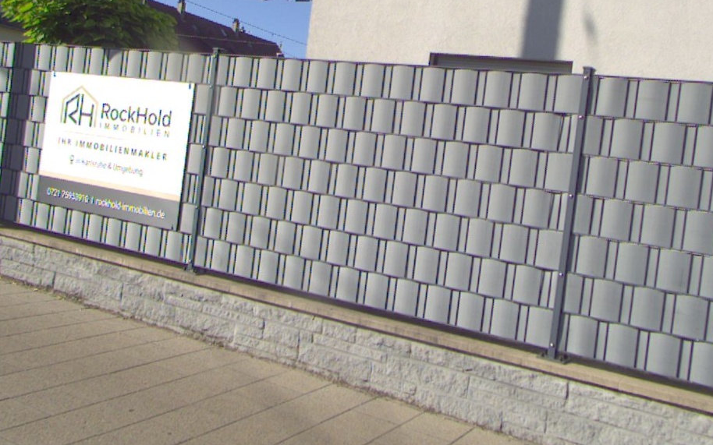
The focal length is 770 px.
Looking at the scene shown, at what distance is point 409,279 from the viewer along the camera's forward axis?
14.7ft

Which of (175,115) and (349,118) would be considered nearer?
(349,118)

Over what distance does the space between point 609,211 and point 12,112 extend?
188 inches

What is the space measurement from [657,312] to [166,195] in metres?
3.29

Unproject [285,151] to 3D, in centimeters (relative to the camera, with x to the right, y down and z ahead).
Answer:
(-45, -44, 491)

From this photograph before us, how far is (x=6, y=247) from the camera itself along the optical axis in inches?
243

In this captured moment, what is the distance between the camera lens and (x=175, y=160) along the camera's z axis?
212 inches

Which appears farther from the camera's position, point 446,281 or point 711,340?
point 446,281

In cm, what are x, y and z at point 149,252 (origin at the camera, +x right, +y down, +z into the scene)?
(-146, 19, 545)

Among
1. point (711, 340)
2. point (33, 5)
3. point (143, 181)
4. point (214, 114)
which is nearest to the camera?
point (711, 340)

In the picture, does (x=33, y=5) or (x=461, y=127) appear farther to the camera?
(x=33, y=5)

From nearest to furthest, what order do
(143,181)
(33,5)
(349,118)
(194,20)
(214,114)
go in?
(349,118) → (214,114) → (143,181) → (33,5) → (194,20)

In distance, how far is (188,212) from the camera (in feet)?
17.4

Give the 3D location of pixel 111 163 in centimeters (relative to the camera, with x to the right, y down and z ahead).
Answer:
(-182, -43, 571)

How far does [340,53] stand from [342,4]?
0.64m

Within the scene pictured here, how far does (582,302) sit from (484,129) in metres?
1.03

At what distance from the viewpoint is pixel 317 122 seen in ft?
15.7

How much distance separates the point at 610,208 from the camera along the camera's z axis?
3.91 meters

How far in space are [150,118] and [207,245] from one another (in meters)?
1.00

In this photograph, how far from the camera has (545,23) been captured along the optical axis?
8.85 meters

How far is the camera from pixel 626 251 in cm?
389

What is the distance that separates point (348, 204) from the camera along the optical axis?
465cm

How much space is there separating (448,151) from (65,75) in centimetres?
324
